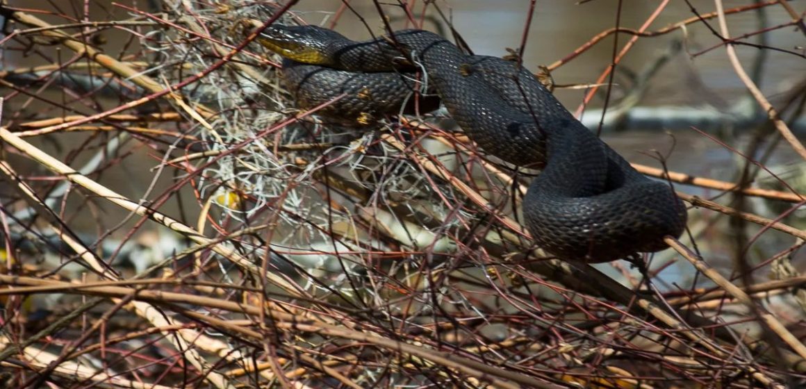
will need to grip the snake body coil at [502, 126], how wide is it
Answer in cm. Around 5.4 cm across.
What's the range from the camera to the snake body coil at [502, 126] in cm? Somewhere near 77.2 cm.
